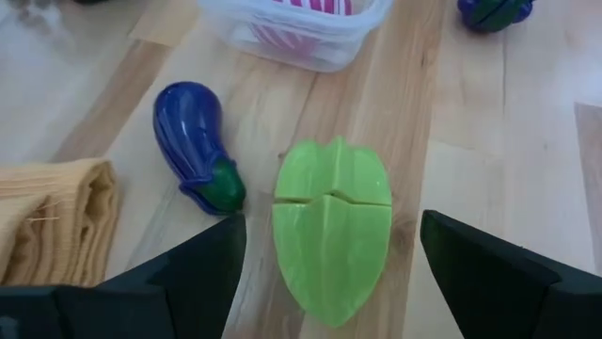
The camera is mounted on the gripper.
If you stood behind the lens, would the green toy at pixel x=331, y=208 be on your right compared to the eggplant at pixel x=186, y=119? Answer in JSON. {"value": "yes"}
In a left-right flipped copy of this picture, which side would the pink-striped toy at pixel x=289, y=41 be on relative to the eggplant, left or right? Answer in JSON. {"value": "left"}
Looking from the bottom of the picture upward, is the green toy at pixel x=331, y=208 seen earlier than the eggplant? Answer in JSON. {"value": "yes"}
If I add a logo on one half, which half makes it overlap the part of the yellow cloth at pixel x=57, y=196, right or left? Answer in JSON. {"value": "left"}
